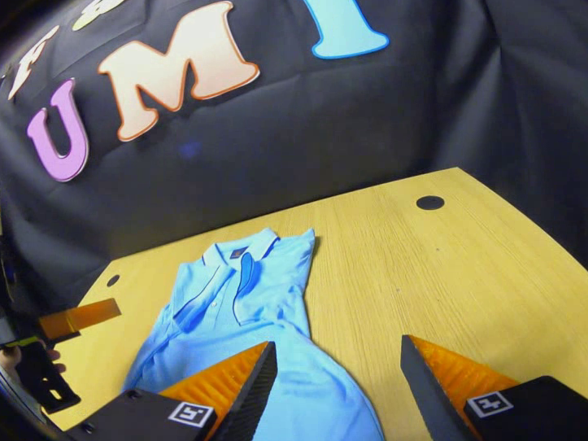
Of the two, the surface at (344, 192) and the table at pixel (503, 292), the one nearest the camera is the table at pixel (503, 292).
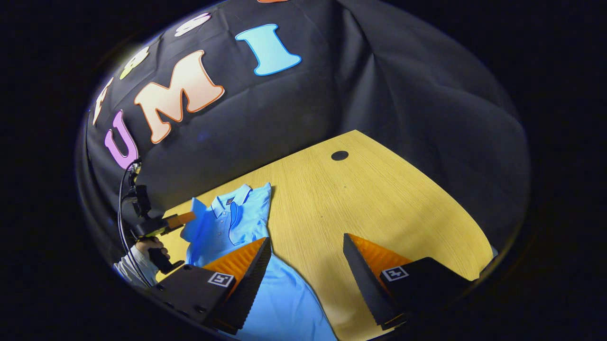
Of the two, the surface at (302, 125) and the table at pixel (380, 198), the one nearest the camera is the table at pixel (380, 198).
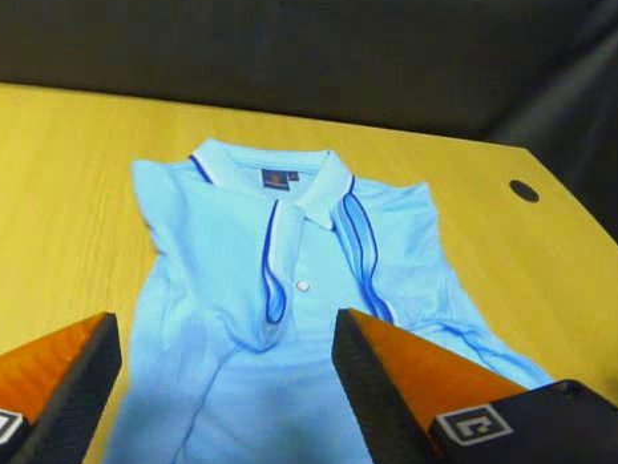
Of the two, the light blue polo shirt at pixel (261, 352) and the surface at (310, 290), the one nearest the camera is the light blue polo shirt at pixel (261, 352).
